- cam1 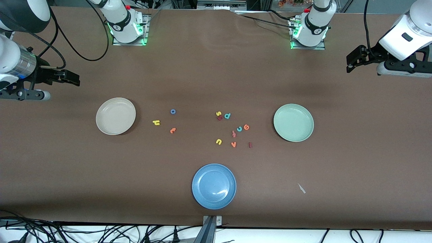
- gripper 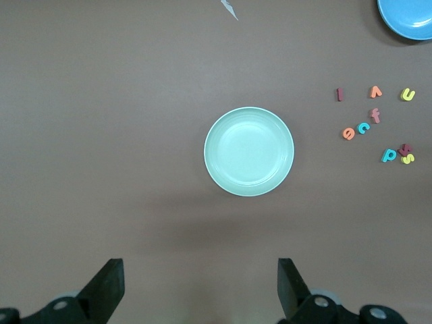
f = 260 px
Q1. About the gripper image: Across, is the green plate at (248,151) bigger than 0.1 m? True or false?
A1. True

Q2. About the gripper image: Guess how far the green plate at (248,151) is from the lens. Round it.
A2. 0.59 m

